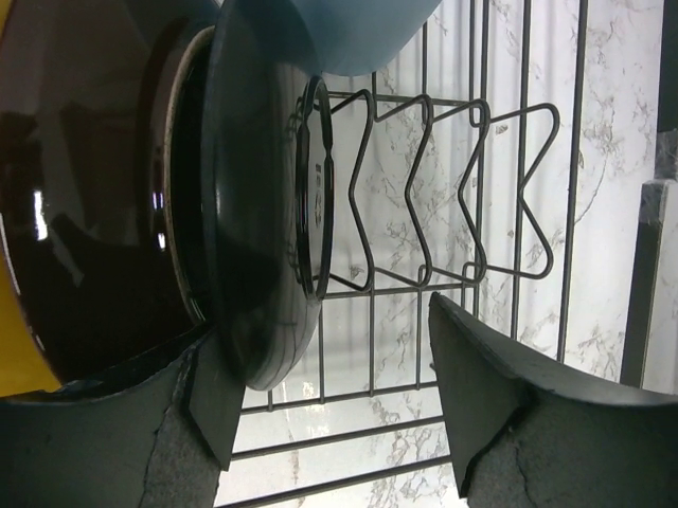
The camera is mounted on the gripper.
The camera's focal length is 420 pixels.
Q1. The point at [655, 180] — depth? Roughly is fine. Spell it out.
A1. one hundred seventy-nine millimetres

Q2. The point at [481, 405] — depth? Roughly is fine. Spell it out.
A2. ninety-one millimetres

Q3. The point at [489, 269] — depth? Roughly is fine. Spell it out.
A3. two hundred eighty-nine millimetres

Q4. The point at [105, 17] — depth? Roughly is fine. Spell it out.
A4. eighty-six millimetres

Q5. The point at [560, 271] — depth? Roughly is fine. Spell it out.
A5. three hundred eleven millimetres

